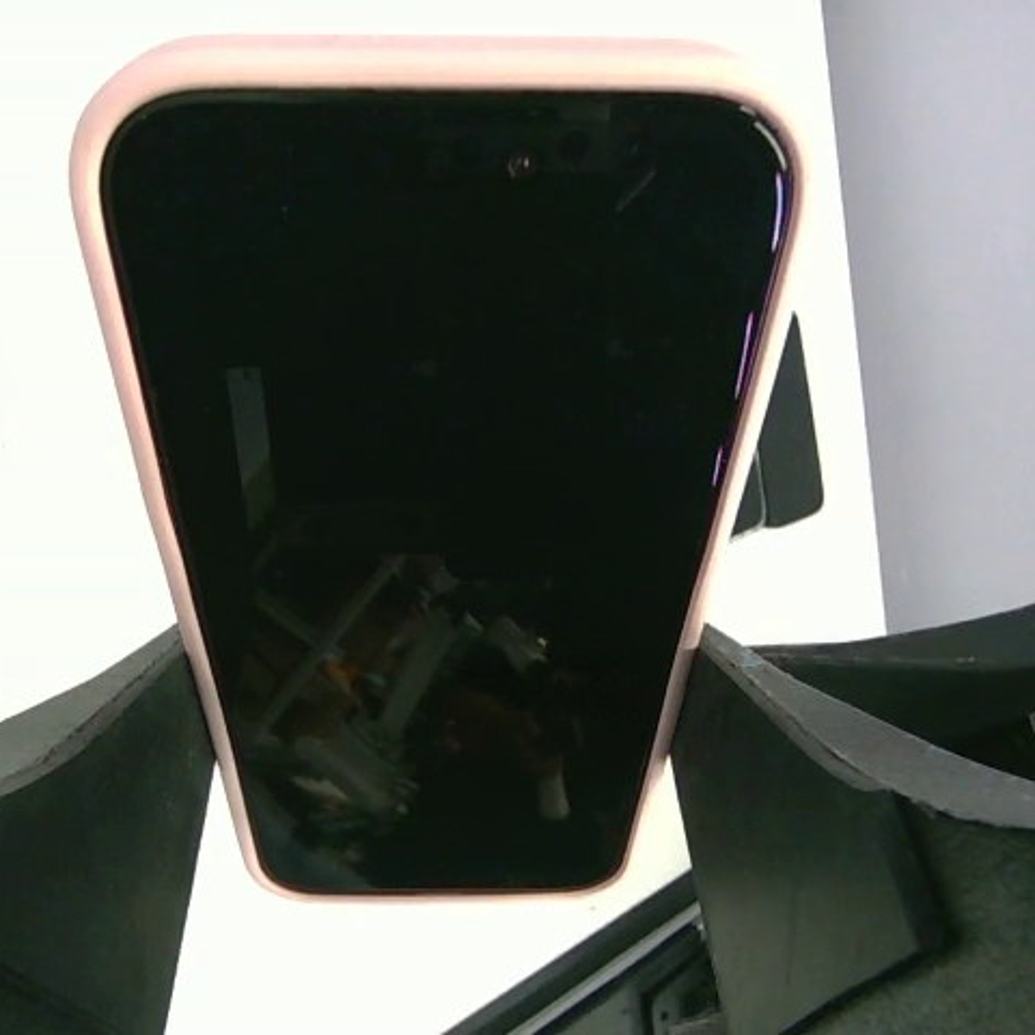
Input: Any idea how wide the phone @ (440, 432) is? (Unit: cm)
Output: 6.9 centimeters
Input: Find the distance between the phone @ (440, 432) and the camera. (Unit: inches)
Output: 3.9 inches
